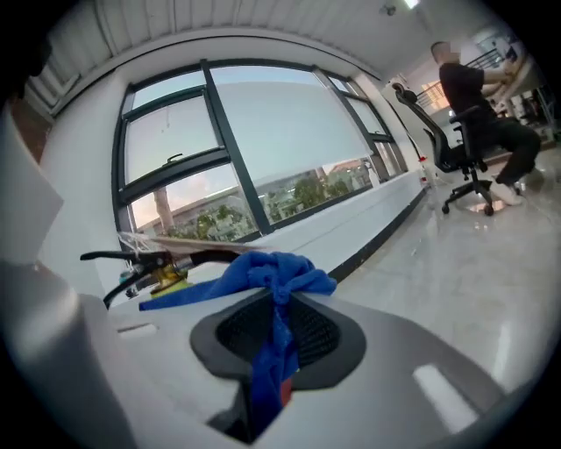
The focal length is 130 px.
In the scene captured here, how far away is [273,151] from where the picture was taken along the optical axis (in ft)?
3.276

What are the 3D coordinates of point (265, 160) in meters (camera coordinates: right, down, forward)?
(-0.128, -0.502, 0.973)

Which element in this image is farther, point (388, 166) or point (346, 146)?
point (388, 166)

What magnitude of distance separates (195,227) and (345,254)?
3.122 feet

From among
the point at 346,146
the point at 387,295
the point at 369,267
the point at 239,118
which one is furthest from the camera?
the point at 346,146

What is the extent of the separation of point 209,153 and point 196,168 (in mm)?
134

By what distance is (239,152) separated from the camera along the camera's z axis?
82.7cm

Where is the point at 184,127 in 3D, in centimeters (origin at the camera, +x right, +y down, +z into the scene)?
(-77.3, -77.6, 76.9)

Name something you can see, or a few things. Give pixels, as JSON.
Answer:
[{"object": "office chair", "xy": [465, 140]}, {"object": "cloth", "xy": [279, 272]}]

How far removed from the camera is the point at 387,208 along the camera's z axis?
88.1cm

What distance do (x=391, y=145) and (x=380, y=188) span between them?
69.72 inches

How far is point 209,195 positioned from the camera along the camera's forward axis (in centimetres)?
84.4

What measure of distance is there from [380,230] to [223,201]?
1.139 m

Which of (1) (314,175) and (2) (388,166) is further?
(2) (388,166)

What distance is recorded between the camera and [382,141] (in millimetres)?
1614

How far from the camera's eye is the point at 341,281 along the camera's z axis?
664 mm

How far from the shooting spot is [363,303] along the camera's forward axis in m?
0.445

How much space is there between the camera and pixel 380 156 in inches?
53.42
